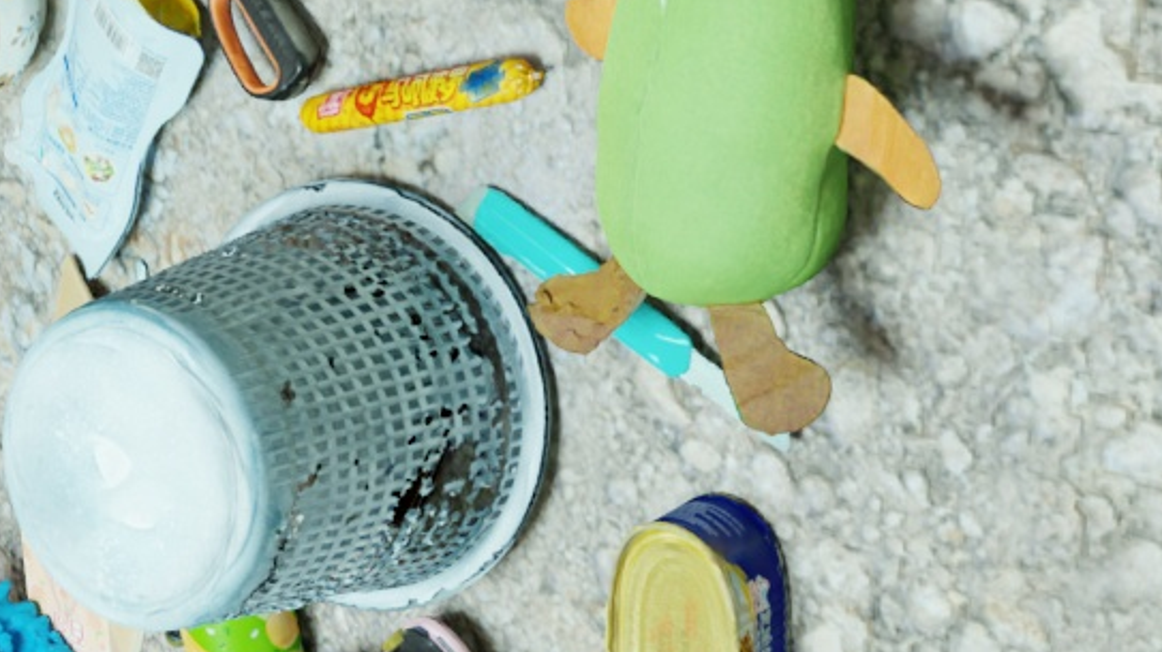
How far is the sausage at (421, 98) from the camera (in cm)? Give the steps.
Endpoints: (298, 117), (544, 73)
Physical span ≈ 12.1 cm
Span in pixels = √((544 - 298)² + (117 - 73)²) = 250 px
Focal length ≈ 1960 px
Distance = focal length × physical span / span in pixels = 1960 × 12.1 / 250 = 94.9 cm
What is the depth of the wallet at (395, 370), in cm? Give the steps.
Endpoints: (409, 229), (409, 546)
Physical span ≈ 16.6 cm
Span in pixels = 546 - 229 = 317 px
Distance = focal length × physical span / span in pixels = 1960 × 16.6 / 317 = 102.6 cm
